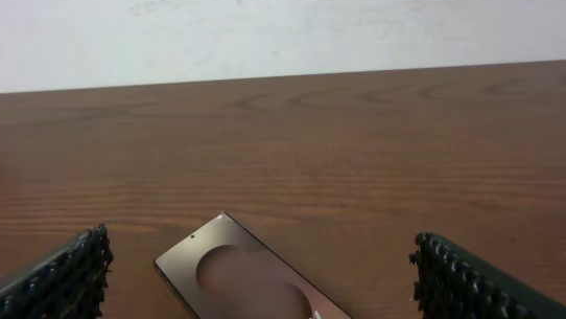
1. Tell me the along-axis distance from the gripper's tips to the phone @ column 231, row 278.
4.4 in.
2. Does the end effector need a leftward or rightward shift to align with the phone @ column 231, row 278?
Left.
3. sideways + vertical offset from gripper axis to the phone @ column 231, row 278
Left by 1.1 in / down by 5.6 in.
